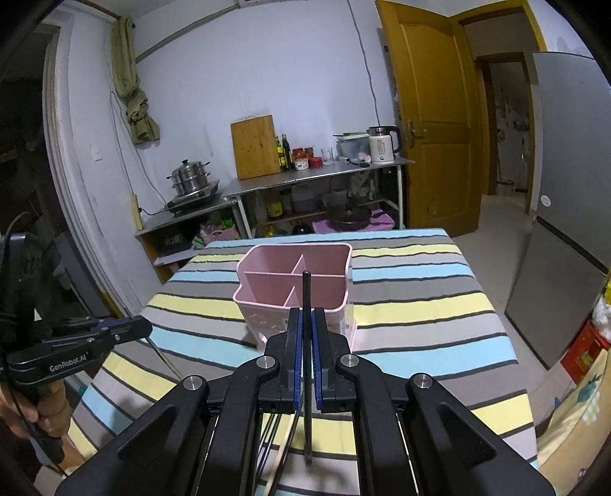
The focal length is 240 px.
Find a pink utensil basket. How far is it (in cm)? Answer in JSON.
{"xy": [266, 309], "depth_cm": 27.7}
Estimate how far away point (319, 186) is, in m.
1.691
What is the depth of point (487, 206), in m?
2.155
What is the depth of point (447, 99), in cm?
117.2
